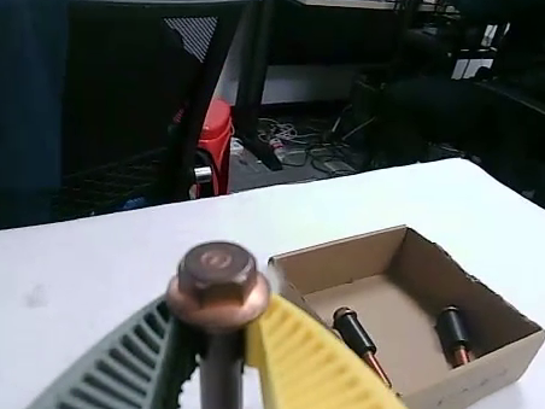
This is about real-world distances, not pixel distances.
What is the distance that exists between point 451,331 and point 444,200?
0.763 ft

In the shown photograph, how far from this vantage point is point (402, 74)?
203.5cm

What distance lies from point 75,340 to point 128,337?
0.284 meters

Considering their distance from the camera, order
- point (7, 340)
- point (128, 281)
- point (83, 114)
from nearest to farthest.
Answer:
point (7, 340) → point (128, 281) → point (83, 114)

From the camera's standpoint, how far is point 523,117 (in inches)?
61.38

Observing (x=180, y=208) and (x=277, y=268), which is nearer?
(x=277, y=268)

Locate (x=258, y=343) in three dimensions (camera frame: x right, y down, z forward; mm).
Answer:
(-3, 27, 104)

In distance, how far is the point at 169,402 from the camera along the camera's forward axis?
0.297 ft

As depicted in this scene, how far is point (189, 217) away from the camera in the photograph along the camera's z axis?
1.631ft

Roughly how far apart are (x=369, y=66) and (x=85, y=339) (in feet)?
6.523

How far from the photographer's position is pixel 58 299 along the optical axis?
0.380 m

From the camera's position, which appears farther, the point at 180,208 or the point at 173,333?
the point at 180,208

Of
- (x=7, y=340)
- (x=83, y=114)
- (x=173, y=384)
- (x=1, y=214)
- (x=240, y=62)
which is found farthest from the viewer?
(x=240, y=62)

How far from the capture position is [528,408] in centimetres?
39.2

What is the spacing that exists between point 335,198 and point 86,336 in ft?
1.012

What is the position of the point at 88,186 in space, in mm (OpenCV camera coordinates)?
(-225, -22, 655)

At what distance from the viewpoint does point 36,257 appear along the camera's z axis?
1.347 ft

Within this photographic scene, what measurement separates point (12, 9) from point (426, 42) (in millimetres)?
1728

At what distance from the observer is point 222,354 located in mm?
111

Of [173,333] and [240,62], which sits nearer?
[173,333]

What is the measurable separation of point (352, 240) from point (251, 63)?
56.01 inches

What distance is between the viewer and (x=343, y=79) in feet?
7.133

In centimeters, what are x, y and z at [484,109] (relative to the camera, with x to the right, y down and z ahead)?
(61.5, -27.7, 164.2)
